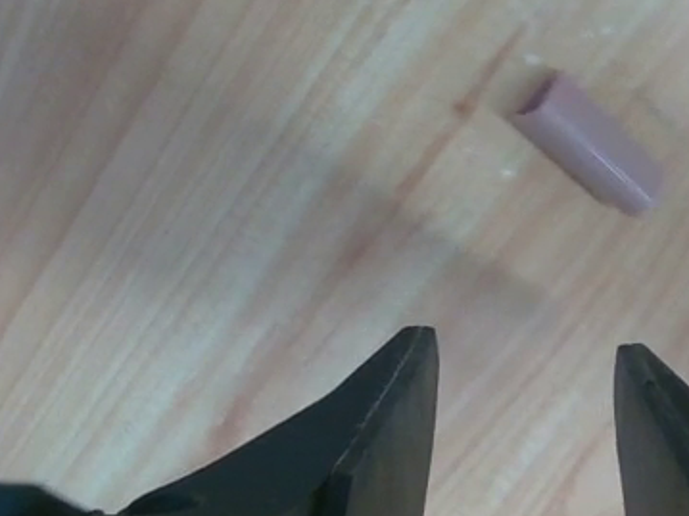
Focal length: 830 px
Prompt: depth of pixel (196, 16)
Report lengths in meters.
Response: Approximately 0.154 meters.

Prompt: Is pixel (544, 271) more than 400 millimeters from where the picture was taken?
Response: No

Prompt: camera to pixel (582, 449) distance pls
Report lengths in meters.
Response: I'd say 0.191 meters.

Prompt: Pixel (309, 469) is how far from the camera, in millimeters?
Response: Somewhere near 88 millimeters.

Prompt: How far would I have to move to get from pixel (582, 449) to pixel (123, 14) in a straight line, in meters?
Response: Just about 0.134 meters.

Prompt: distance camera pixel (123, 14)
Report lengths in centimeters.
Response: I'd say 15.6 centimeters.

